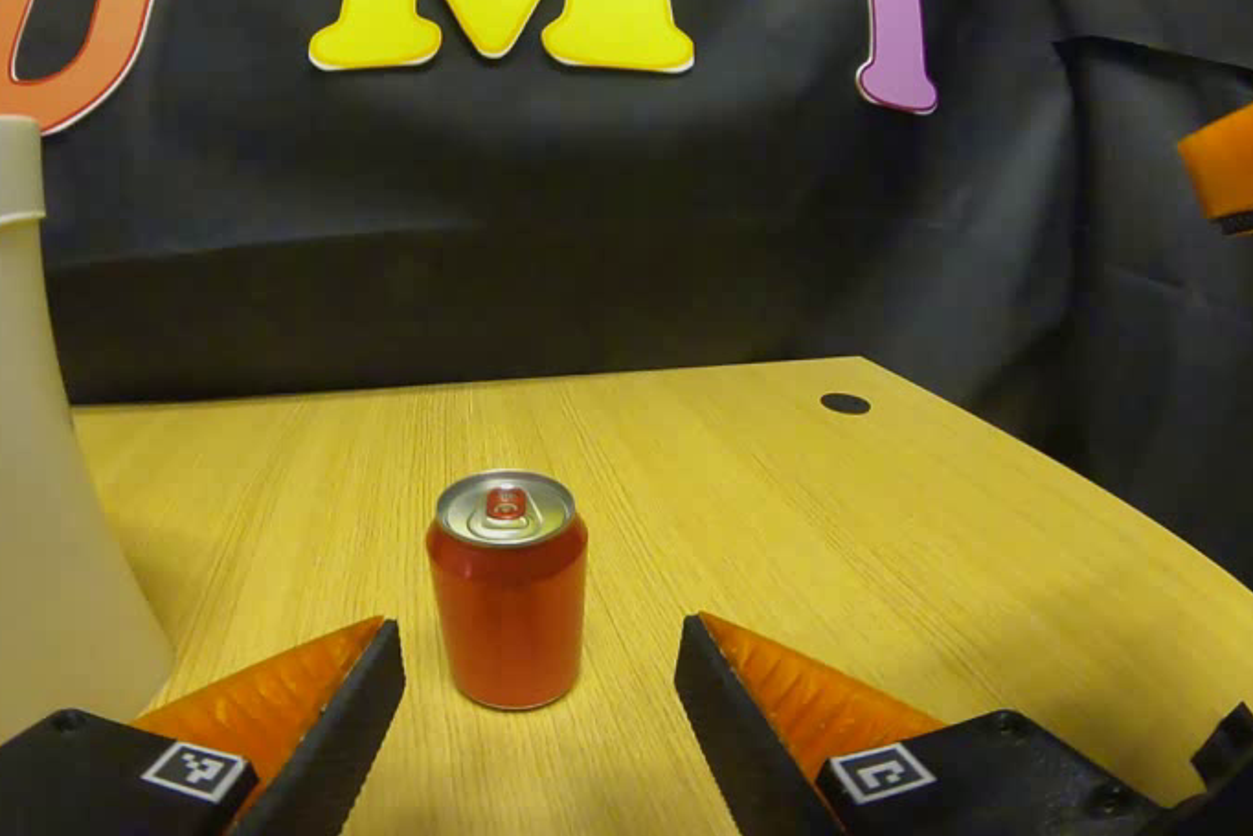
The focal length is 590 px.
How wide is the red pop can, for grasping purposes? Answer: Roughly 5 cm.
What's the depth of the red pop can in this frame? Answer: 20 cm.
